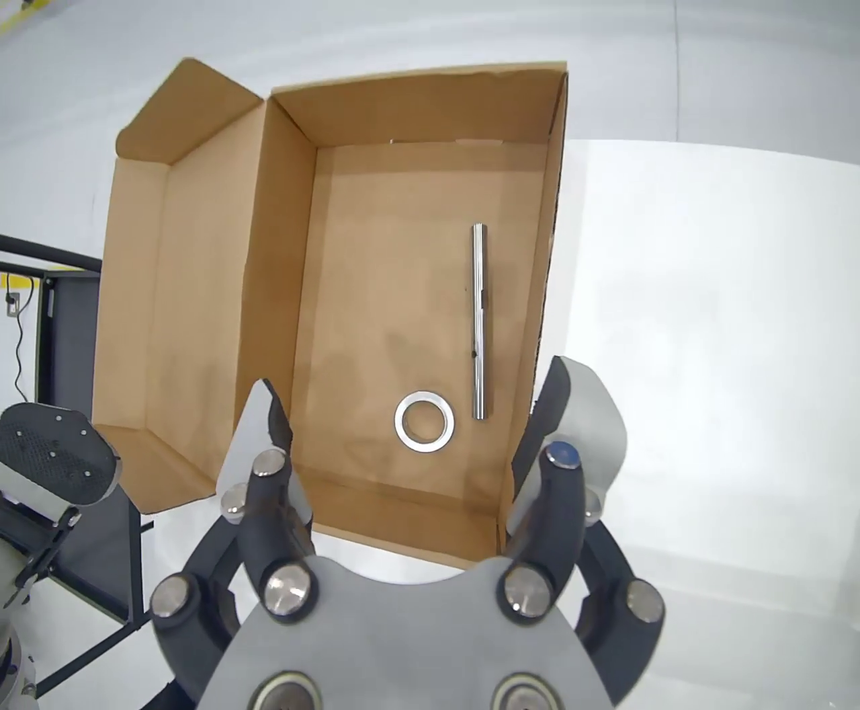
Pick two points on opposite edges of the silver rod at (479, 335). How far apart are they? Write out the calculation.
Real span ≈ 15.7 cm
Edge pixels: (479, 223), (479, 419)
Span in the image = 419 − 223 = 196 px
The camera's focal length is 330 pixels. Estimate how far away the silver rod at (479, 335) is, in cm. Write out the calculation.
Depth = focal length × real span ÷ span in the image = 330 × 15.7 ÷ 196 = 26.4 cm
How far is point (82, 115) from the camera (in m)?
1.25
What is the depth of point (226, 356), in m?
0.27
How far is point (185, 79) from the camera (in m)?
0.23
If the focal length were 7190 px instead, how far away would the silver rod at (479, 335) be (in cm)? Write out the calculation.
Depth = focal length × real span ÷ span in the image = 7190 × 15.7 ÷ 196 = 575.9 cm
